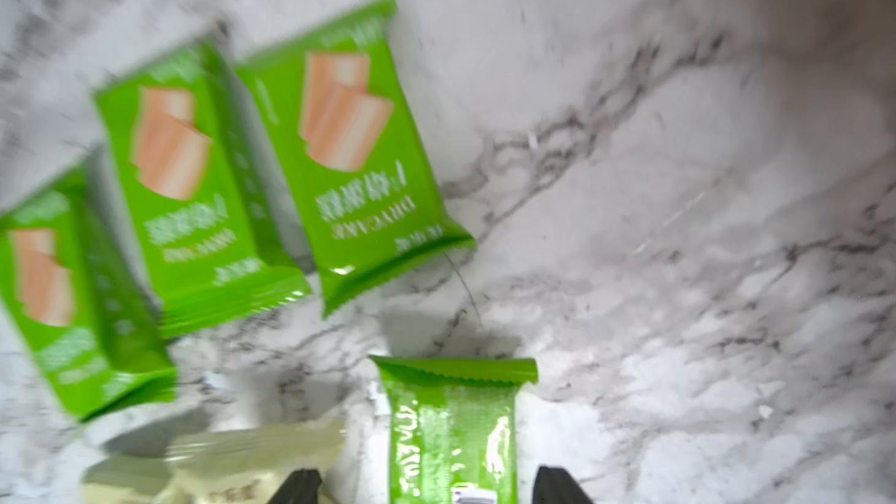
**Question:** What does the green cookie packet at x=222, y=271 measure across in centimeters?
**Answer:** Approx. 4.3 centimeters.

